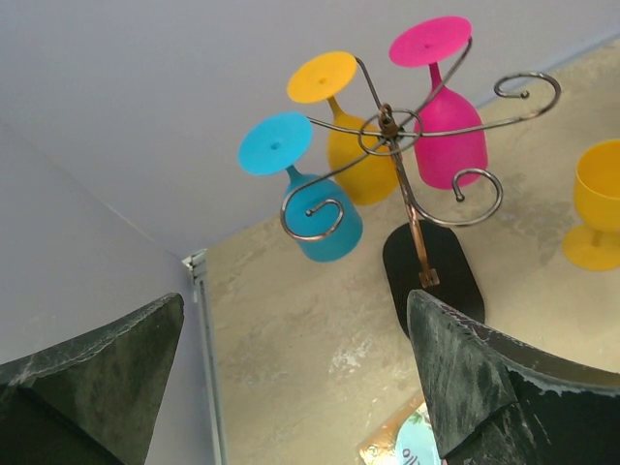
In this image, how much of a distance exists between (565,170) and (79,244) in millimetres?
762

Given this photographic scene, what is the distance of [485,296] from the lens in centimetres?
53.7

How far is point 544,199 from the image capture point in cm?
58.2

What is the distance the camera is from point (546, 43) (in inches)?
27.44

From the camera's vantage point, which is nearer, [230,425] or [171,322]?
[171,322]

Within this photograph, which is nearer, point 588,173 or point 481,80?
point 588,173

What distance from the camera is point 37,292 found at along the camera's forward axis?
0.450m

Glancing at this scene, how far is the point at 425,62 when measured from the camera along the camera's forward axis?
0.336m

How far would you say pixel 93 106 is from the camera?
21.76 inches

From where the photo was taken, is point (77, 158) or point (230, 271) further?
point (230, 271)

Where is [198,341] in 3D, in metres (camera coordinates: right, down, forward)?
(-0.221, 0.200, 0.709)

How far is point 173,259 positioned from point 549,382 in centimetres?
81.6

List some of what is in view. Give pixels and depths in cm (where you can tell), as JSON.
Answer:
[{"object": "rack", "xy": [387, 126], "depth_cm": 31.9}, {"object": "pink glass", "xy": [452, 157]}]

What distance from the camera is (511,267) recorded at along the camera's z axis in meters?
0.545

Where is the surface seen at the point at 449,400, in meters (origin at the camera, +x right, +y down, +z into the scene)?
(0.038, 0.046, 0.105)

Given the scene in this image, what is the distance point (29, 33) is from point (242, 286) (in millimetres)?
484

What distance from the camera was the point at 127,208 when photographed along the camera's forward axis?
697 millimetres

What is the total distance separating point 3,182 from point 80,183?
6.00 inches
